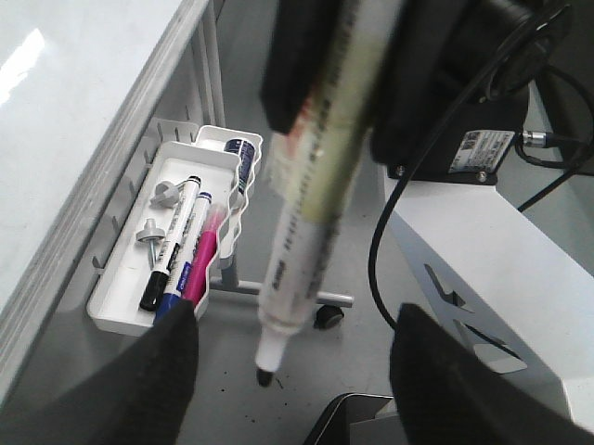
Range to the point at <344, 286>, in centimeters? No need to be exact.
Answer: roughly 120 centimeters
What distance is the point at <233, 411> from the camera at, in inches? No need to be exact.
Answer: roughly 39 inches
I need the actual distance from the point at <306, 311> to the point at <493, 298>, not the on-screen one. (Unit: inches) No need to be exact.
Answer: roughly 13 inches
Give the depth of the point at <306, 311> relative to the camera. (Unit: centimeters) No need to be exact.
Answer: roughly 12 centimeters
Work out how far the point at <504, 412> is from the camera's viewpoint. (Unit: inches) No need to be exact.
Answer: roughly 3 inches
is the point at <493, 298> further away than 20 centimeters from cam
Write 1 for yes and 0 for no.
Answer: 1
